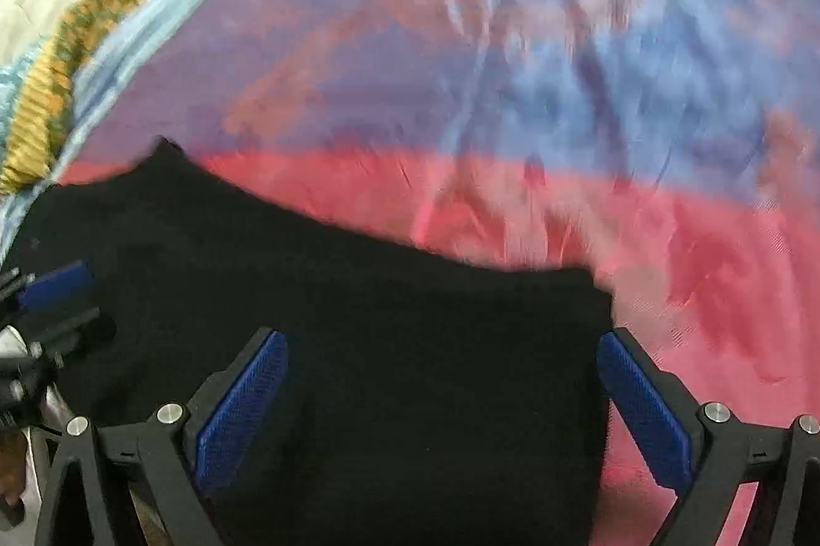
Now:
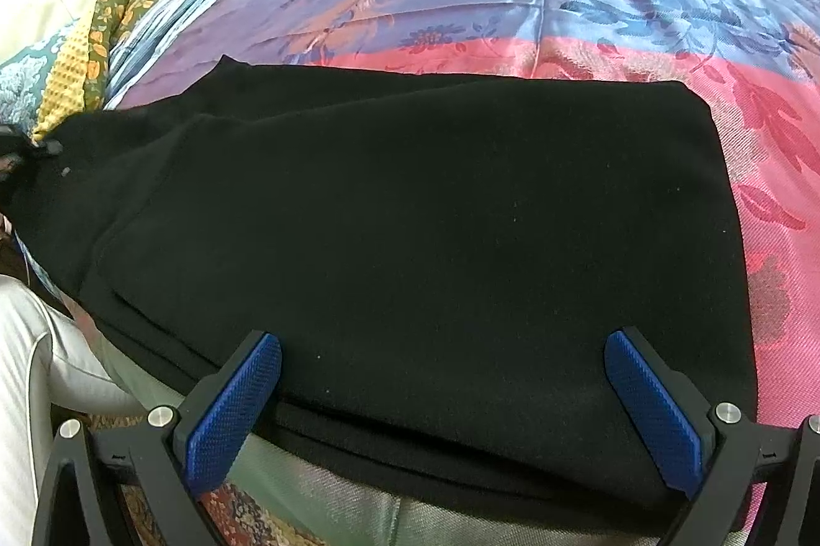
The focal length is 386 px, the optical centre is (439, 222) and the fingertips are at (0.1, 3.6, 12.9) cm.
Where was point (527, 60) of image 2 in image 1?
[441, 190]
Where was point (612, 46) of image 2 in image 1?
[541, 171]
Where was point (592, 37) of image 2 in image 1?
[521, 154]
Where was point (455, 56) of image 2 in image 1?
[368, 179]
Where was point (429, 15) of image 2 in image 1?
[357, 101]
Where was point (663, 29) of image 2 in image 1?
[609, 137]
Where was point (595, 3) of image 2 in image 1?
[538, 92]
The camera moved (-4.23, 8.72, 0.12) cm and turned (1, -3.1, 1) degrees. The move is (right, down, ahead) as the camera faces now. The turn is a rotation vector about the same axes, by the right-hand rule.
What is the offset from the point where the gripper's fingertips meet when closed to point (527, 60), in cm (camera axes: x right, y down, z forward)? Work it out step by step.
Same point in image 1: (441, 190)
Lens distortion: too large to triangulate
Estimated depth ~ 22.3 cm
Right of the camera ~ 5.6 cm
Down from the camera ~ -10.2 cm
From the fingertips = (right, down, depth) - fingertips = (5.6, -10.2, 22.3) - (0.1, 3.6, 12.9) = (5.5, -13.8, 9.4) cm
Between the fingers? no
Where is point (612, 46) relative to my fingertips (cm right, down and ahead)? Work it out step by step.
Same point in image 1: (541, 171)
Lens distortion: too large to triangulate
Estimated depth ~ 21.3 cm
Right of the camera ~ 11.3 cm
Down from the camera ~ -11.4 cm
From the fingertips = (right, down, depth) - fingertips = (11.3, -11.4, 21.3) - (0.1, 3.6, 12.9) = (11.2, -15.0, 8.4) cm
Between the fingers? no
